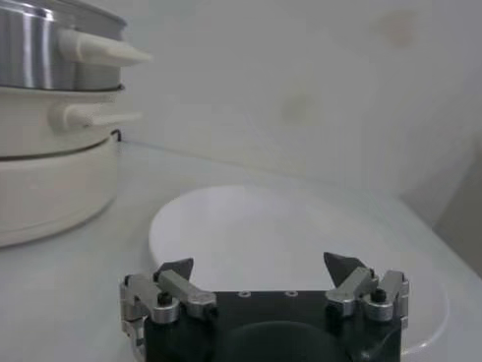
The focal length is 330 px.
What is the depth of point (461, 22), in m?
0.581
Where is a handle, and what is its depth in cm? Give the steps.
Location: (84, 48)
Endpoints: (59, 42), (145, 61)
Apparent size = √((145 − 59)² + (61 − 42)²) = 88 px
Real size ≈ 7.7 cm
Depth = focal length × real size / apparent size = 330 × 7.7 / 88 = 28.9 cm
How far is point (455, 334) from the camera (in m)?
0.302
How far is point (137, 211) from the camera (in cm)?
42.7
